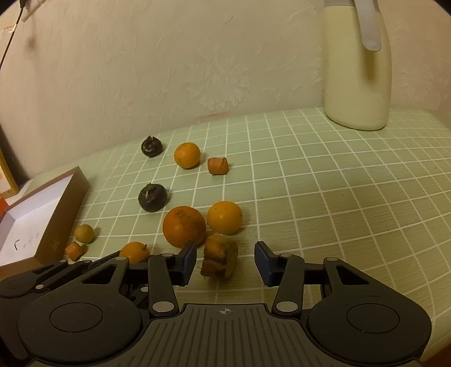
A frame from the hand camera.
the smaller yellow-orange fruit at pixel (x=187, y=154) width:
3.9 cm.
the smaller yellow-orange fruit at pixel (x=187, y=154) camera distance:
29.1 cm.
